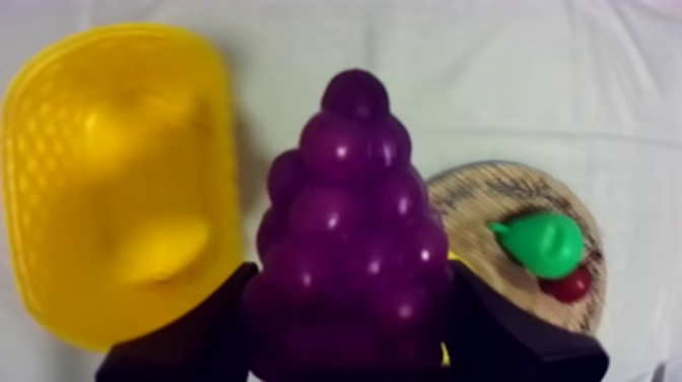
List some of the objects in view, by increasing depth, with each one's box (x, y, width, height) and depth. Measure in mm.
green toy pear: [489, 211, 95, 68], 328 mm
yellow plastic basket: [2, 23, 241, 328], 335 mm
red toy fruit: [540, 266, 53, 37], 353 mm
round wooden board: [428, 162, 178, 173], 368 mm

